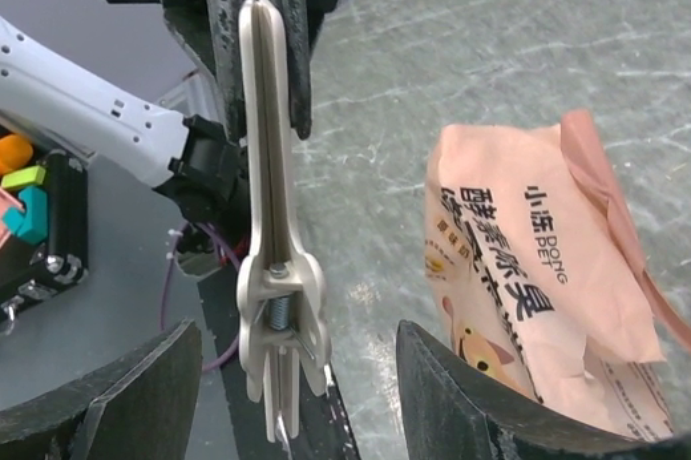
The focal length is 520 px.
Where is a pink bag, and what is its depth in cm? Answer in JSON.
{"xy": [549, 301], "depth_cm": 28.9}
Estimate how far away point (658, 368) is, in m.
0.395
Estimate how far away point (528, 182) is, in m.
0.342
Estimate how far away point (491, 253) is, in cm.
30.2
